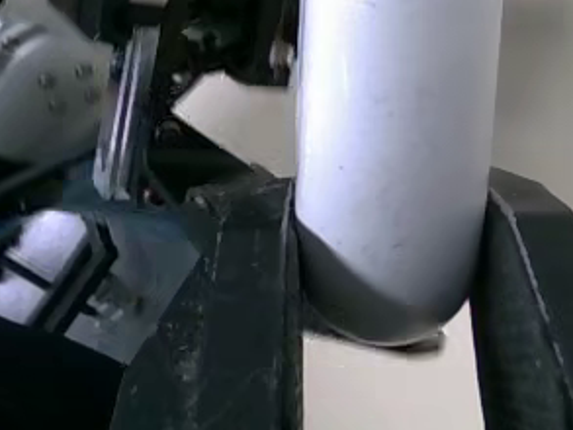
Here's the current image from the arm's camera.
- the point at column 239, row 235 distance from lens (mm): 78
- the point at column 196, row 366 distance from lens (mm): 66
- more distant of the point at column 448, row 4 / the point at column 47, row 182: point at column 47, row 182
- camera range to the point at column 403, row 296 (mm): 79
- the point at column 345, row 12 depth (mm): 77
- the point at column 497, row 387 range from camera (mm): 77
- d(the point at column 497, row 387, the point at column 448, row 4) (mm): 38
